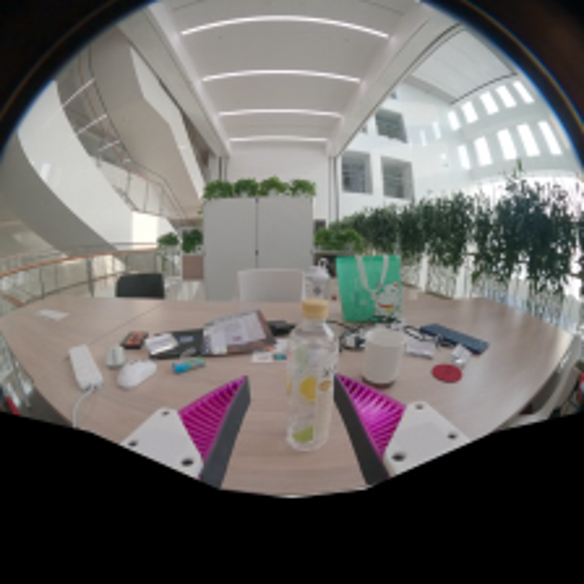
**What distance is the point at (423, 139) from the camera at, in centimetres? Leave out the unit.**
643

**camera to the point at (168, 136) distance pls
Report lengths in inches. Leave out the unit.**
167

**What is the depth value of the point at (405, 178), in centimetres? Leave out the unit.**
849

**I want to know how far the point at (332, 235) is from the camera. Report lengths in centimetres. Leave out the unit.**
326

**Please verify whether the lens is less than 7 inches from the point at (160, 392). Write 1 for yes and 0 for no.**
0

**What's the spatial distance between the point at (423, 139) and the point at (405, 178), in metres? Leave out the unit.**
2.31

